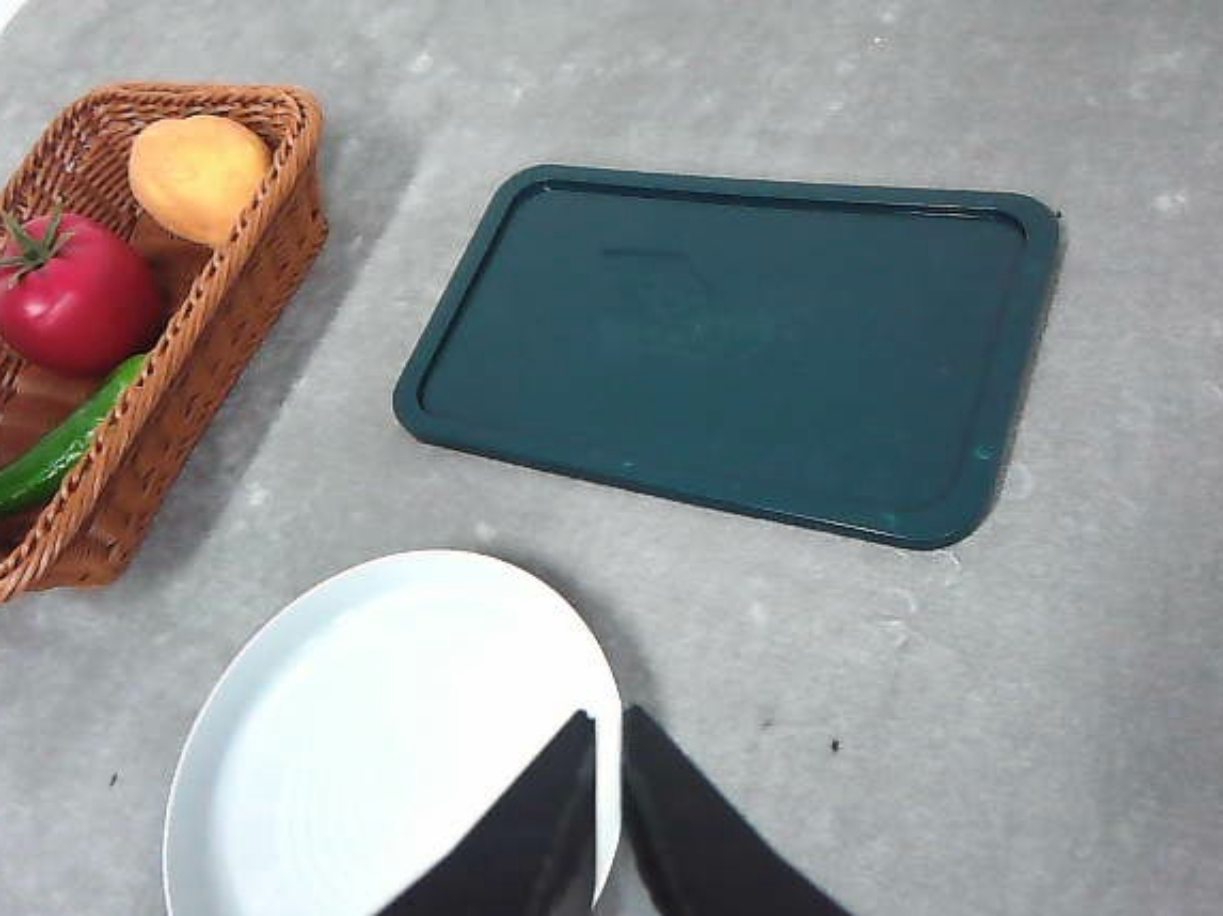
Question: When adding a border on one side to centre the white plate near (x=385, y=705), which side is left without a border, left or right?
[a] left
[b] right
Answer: b

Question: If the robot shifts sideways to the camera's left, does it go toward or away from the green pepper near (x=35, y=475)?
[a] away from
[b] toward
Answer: b

